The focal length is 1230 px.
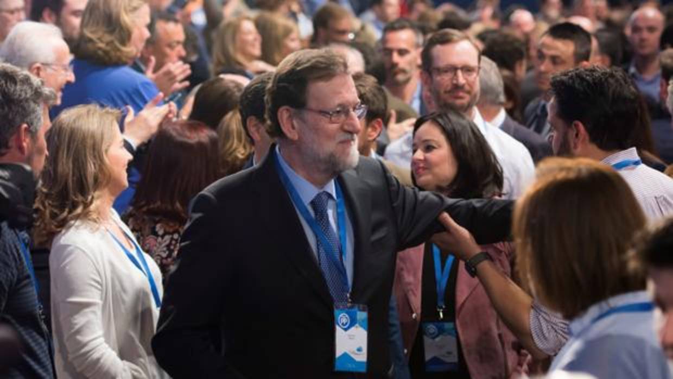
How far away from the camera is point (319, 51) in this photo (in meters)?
3.85

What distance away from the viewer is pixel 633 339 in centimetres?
255

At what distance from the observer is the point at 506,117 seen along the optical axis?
22.5 feet

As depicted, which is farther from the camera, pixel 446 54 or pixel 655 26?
pixel 655 26

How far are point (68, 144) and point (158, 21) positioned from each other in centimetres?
379

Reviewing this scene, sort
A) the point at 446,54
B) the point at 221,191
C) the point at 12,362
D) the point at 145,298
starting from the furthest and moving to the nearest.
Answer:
the point at 446,54 → the point at 145,298 → the point at 221,191 → the point at 12,362

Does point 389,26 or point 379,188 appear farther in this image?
point 389,26

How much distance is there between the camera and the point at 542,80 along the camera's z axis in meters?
7.93

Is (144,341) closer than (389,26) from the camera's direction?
Yes

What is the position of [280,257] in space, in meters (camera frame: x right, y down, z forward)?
(-0.16, 0.20, 3.62)

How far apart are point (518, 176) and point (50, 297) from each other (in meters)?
2.45

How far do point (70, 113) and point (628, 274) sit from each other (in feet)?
8.06

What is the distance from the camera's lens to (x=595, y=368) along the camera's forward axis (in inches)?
101

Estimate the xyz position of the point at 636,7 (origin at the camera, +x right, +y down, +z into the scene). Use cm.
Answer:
(411, -249, 1689)

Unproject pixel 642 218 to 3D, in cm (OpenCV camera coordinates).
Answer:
(67, 6, 270)

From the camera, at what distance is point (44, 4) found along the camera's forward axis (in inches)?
309

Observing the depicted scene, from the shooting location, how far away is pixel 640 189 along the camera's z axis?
13.9 feet

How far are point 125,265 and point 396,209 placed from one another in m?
1.03

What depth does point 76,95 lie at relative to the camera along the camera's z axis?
6488mm

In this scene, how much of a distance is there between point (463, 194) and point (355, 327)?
1288mm

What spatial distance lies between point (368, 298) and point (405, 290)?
0.87 meters

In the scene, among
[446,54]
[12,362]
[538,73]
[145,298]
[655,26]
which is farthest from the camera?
[655,26]

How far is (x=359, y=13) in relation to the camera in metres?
16.4
